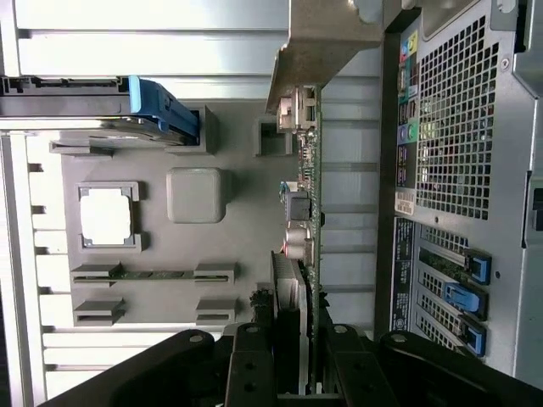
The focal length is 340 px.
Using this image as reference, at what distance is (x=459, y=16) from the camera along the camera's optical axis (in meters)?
0.203

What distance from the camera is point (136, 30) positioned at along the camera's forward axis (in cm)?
30.0

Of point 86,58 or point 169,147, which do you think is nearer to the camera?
point 169,147

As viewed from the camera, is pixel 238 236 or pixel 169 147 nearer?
pixel 169 147

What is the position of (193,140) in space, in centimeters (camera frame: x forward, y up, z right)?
(27.0, 5.5, -6.2)

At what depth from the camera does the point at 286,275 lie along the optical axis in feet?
0.449

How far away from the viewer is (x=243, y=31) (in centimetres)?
30.0

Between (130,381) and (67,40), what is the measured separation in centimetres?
33.2

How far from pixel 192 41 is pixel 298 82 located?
0.220 meters

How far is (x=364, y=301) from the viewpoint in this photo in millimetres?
329

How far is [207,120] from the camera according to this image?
0.890ft

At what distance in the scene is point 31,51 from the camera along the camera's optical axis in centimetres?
30.2

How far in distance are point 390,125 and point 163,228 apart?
0.744 ft

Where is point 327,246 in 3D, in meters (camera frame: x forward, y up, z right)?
(0.323, -0.037, 0.055)

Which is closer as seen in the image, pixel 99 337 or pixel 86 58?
pixel 86 58

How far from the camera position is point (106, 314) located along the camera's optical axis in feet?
0.972

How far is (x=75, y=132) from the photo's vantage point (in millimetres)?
172

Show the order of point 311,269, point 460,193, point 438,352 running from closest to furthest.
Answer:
point 438,352 → point 311,269 → point 460,193

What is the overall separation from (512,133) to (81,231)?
13.09 inches

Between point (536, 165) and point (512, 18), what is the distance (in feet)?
0.234

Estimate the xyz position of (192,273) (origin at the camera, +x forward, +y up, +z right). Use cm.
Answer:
(30.8, -6.1, -7.2)

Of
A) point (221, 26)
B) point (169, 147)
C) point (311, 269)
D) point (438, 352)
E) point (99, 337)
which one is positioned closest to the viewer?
point (438, 352)

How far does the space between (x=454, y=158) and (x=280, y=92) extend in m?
0.132
